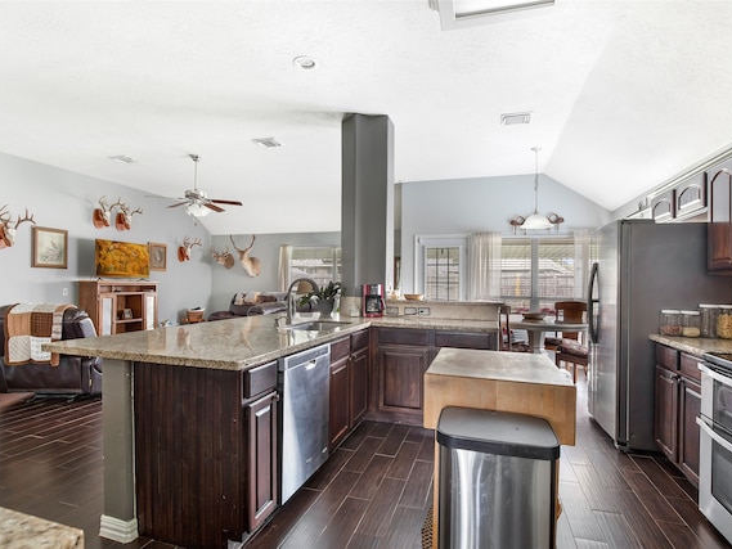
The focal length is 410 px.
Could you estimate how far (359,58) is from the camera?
299 cm

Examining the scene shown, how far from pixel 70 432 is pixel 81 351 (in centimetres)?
191

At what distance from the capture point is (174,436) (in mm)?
1843

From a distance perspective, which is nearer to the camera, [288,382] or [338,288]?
[288,382]

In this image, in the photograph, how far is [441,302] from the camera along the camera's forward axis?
13.0ft

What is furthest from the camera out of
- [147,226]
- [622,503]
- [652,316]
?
[147,226]

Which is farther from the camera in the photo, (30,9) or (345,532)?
(30,9)

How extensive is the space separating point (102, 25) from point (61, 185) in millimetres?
4588

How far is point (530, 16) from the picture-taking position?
8.26 ft

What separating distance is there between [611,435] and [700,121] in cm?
249

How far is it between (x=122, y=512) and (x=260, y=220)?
7.46 metres

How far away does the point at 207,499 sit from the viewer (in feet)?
5.93

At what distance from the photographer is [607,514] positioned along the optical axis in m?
2.22

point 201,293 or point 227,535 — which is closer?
point 227,535

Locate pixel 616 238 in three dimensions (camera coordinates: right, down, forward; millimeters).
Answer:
(1879, -270, 3089)

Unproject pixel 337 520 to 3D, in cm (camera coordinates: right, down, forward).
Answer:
(-15, 127, 210)

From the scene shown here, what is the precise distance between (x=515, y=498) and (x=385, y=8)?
263 cm

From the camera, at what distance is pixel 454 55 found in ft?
9.79

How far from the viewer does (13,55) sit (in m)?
2.99

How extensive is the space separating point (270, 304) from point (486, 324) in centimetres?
494

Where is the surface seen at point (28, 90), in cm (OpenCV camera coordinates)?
(-301, -164, 356)

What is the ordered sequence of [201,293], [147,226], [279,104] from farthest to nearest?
[201,293], [147,226], [279,104]

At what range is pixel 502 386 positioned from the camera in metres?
1.62
